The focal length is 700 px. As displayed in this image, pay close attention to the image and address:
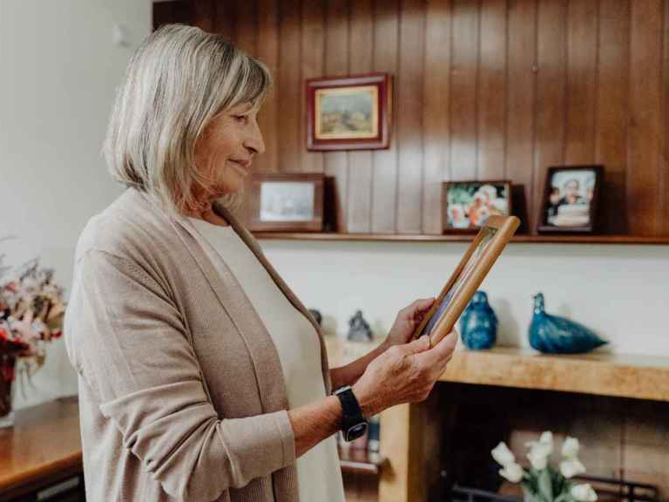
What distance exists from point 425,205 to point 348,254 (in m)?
0.36

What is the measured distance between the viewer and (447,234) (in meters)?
2.50

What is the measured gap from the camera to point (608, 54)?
2363 millimetres

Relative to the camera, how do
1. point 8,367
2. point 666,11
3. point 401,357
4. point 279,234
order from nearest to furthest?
point 401,357, point 8,367, point 666,11, point 279,234

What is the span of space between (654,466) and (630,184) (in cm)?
94

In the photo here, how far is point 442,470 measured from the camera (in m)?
2.63

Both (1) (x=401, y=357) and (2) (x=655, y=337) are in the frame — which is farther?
(2) (x=655, y=337)

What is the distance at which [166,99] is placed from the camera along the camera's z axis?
1.02 meters

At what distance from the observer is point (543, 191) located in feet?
7.87

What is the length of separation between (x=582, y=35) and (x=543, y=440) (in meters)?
1.34

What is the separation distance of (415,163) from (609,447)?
119 cm

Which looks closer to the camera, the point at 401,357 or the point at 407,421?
the point at 401,357

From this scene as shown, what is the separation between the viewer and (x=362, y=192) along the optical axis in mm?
2682

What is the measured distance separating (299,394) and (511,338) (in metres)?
1.56

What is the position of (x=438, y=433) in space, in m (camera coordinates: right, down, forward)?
(0.38, 0.67, 2.58)

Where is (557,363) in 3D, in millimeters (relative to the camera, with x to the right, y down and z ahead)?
(680, 345, 2176)

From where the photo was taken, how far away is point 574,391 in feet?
7.39

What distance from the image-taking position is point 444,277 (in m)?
2.59

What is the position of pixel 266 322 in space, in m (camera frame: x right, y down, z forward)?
(-0.10, 0.11, 1.06)

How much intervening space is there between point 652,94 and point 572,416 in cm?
111

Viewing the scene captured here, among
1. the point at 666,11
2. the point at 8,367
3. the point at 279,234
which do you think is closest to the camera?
the point at 8,367

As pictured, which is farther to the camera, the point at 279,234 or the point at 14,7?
the point at 279,234

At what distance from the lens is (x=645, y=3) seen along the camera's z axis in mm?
2322
